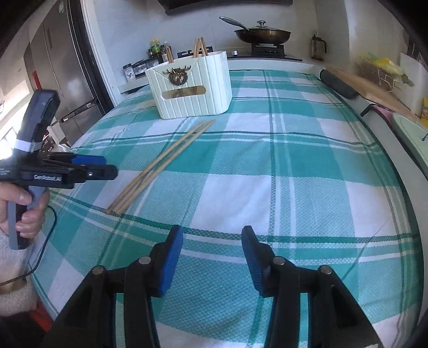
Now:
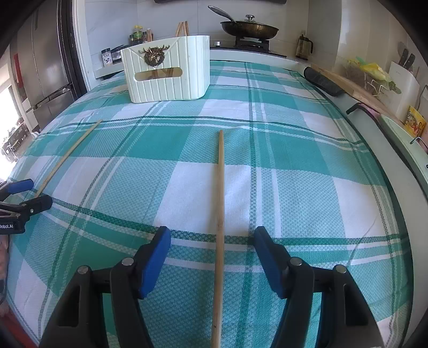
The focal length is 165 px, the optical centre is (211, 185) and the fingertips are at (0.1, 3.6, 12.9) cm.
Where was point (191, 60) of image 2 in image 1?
[213, 78]
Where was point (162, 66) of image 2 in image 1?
[186, 85]
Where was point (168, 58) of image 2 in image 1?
[191, 77]
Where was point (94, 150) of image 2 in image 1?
[131, 164]
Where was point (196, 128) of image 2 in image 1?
[223, 143]
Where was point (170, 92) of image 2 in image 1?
[196, 108]
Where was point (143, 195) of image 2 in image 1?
[180, 203]
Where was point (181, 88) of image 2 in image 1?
[206, 104]
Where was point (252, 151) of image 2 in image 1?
[273, 162]
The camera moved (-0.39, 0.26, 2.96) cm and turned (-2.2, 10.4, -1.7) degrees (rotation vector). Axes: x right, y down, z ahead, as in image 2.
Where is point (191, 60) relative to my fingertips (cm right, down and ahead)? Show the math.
Same point in image 1: (213, 78)
Lens distortion: too large to triangulate
Depth by eye ≈ 21.1 cm
Right of the camera ≈ -3.2 cm
Down from the camera ≈ -20.3 cm
Offset = (right, down, depth) - fingertips = (-3.2, -20.3, 21.1) - (0.1, 3.6, 12.9) = (-3.3, -23.9, 8.2) cm
If I closed now, would that point be between the fingertips? no
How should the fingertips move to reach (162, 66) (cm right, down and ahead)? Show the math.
Same point in image 1: (186, 85)
Lens distortion: too large to triangulate
Depth by eye ≈ 21.8 cm
Right of the camera ≈ -8.3 cm
Down from the camera ≈ -20.2 cm
Offset = (right, down, depth) - fingertips = (-8.3, -20.2, 21.8) - (0.1, 3.6, 12.9) = (-8.4, -23.8, 8.9) cm
If I closed now, would that point be between the fingertips? no
